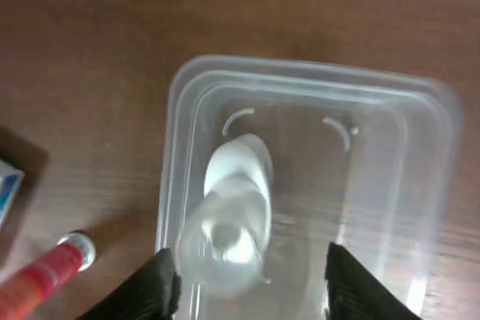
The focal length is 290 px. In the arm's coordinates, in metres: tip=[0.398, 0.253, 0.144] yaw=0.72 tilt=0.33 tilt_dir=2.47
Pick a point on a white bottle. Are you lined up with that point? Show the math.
White bottle: at (212, 249)
Spot straight below the gripper: (238, 262)
Gap right in the picture ~ -0.009 m
Gap up in the picture ~ 0.004 m
Picture right, in the arm's axes = (cos(yaw), sin(yaw)) = (cos(0.72), sin(0.72)) = (0.752, 0.659)
Picture up, in the arm's axes = (-sin(yaw), cos(yaw)) = (-0.659, 0.752)
Move = gap right * picture right + gap up * picture up = -0.009 * (0.752, 0.659) + 0.004 * (-0.659, 0.752) = (-0.009, -0.003) m
New position = tip + move = (0.398, 0.253) + (-0.009, -0.003) = (0.389, 0.250) m
Length of the move = sqrt((-0.009)**2 + (-0.003)**2) = 0.009 m
Lined up (within 0.02 m)? 0.009 < 0.02, so yes
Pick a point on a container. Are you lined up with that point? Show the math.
Container: at (358, 127)
Spot straight below the gripper: (238, 262)
Gap right in the picture ~ 0.086 m
Gap up in the picture ~ 0.047 m
Picture right, in the arm's axes = (cos(yaw), sin(yaw)) = (cos(0.72), sin(0.72)) = (0.752, 0.659)
Picture up, in the arm's axes = (-sin(yaw), cos(yaw)) = (-0.659, 0.752)
Move = gap right * picture right + gap up * picture up = 0.086 * (0.752, 0.659) + 0.047 * (-0.659, 0.752) = (0.034, 0.092) m
New position = tip + move = (0.398, 0.253) + (0.034, 0.092) = (0.432, 0.345) m
Length of the move = sqrt(0.034**2 + 0.092**2) = 0.098 m
Lined up (within 0.02 m)? 0.098 >= 0.02, so no
